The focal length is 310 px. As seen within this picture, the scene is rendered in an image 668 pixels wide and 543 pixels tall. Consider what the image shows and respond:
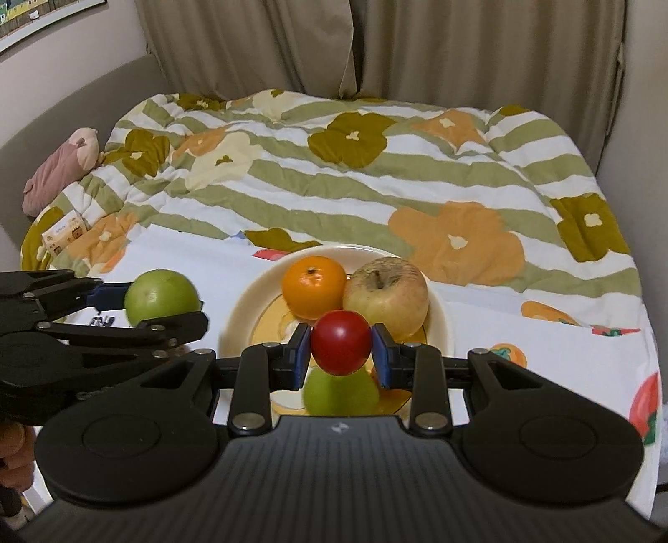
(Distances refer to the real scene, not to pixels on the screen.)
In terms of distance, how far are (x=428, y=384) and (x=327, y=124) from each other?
1005 millimetres

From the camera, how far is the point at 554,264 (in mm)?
507

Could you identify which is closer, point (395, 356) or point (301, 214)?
point (395, 356)

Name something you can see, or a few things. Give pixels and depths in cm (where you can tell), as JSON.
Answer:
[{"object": "striped floral quilt", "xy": [334, 167], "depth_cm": 82.0}, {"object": "bowl", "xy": [240, 311], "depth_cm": 27.8}, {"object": "pink soft toy", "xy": [63, 167]}, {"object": "small red tomato", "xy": [341, 348], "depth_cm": 12.7}, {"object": "white fruit-print cloth", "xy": [543, 355], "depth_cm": 24.1}, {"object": "yellowish apple", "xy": [388, 293], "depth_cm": 23.0}]

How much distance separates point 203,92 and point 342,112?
89.9 centimetres

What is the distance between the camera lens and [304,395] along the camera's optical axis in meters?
0.215

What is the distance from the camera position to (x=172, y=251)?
38.7 centimetres

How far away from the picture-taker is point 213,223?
716 mm

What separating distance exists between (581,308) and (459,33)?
989 mm

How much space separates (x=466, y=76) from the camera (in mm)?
960

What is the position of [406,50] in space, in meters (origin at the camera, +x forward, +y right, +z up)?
(0.956, 0.253, 0.770)

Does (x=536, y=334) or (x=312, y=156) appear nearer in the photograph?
(x=536, y=334)

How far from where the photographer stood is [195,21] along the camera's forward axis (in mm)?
1034

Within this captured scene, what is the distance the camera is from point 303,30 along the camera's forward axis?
0.911 m

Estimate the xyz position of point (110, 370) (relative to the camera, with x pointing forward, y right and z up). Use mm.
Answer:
(89, -87, -43)

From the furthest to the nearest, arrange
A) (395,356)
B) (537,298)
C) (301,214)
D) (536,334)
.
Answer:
(301,214) → (537,298) → (536,334) → (395,356)

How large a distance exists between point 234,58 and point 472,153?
1.140 meters

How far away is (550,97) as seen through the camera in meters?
0.877
